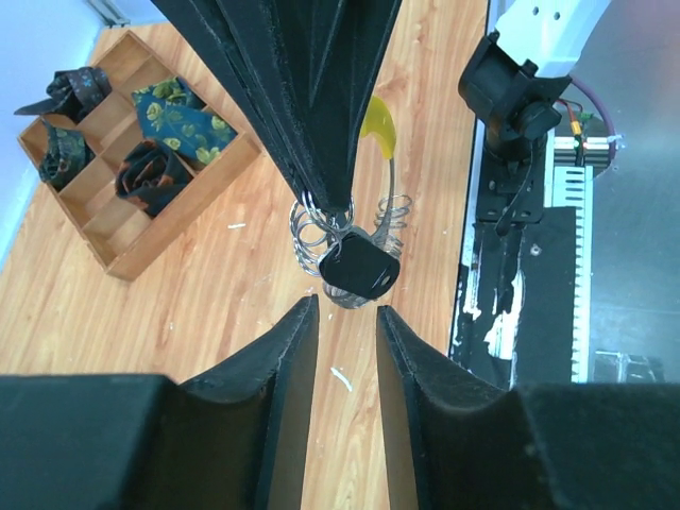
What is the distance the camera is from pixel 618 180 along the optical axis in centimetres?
44.7

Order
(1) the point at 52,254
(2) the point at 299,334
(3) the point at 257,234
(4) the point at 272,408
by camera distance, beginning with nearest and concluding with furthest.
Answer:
(4) the point at 272,408
(2) the point at 299,334
(3) the point at 257,234
(1) the point at 52,254

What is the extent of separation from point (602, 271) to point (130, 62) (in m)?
0.766

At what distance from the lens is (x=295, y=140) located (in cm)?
12.7

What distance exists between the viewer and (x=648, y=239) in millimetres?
420

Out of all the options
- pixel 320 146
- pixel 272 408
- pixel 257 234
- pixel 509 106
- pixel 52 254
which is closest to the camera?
pixel 272 408

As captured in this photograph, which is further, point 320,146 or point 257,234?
point 257,234

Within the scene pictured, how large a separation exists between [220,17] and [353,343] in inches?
15.62

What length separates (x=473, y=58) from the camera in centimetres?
37.6

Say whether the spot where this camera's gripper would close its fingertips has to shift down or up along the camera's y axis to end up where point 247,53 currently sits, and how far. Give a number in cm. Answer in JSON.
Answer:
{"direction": "up", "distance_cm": 7.5}

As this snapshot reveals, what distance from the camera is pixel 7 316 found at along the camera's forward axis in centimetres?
62.5

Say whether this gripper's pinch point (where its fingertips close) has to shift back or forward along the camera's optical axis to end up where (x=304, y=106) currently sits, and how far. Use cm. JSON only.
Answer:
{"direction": "back", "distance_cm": 2.6}

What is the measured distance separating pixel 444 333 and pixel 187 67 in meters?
0.597

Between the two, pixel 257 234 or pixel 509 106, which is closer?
pixel 509 106

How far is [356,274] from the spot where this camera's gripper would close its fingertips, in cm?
1.5

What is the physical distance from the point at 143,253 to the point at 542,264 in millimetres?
499

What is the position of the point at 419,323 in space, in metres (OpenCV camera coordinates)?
(0.080, 0.071, 0.458)

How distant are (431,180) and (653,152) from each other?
0.783ft

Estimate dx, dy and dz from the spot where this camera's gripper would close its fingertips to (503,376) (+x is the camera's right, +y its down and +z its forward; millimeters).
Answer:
(159, 101, 269)

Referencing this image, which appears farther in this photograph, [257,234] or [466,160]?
[257,234]

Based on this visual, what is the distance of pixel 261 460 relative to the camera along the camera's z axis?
0.202 feet

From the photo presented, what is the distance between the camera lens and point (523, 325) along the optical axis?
1.401 ft

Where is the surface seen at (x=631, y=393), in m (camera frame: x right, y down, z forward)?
(0.024, 0.011, 0.034)

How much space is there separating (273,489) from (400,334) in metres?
0.049

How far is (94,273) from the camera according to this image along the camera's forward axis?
606 millimetres

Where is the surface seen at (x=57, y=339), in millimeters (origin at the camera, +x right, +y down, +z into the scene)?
(-413, 115, 586)

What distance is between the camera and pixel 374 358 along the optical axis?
45.9 centimetres
